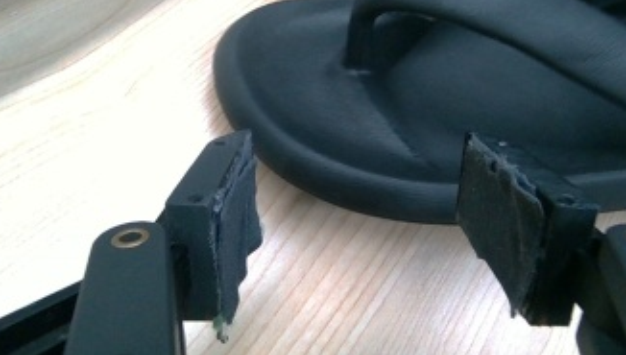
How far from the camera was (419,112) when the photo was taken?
6.73 inches

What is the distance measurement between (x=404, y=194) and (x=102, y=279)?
105 mm

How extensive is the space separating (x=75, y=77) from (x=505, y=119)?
170mm

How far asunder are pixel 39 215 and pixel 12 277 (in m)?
0.020

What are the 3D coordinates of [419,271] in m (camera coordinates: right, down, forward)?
(0.042, 0.037, 0.166)

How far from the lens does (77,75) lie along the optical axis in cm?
16.1

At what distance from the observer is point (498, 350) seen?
16.2 centimetres

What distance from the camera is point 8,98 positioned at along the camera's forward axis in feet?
0.496

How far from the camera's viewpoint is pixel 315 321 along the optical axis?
14.9cm

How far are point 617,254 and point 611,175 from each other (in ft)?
0.257

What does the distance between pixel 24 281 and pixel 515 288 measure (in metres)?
0.139

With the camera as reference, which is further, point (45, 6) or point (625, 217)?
point (625, 217)

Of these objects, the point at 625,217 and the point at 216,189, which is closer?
the point at 216,189

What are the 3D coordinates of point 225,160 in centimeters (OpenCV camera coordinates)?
(-1.8, -0.4, 8.8)

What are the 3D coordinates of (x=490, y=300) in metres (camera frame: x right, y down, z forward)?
(0.071, 0.049, 0.169)

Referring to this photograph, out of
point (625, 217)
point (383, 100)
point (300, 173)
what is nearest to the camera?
point (300, 173)

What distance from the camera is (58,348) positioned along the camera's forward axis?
65mm

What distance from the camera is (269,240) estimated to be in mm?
156

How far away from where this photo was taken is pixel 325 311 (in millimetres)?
151

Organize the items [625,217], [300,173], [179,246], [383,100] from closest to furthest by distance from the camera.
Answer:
1. [179,246]
2. [300,173]
3. [383,100]
4. [625,217]

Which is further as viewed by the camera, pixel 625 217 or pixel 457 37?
pixel 625 217

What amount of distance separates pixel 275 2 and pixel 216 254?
145mm

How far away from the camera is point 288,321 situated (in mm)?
147
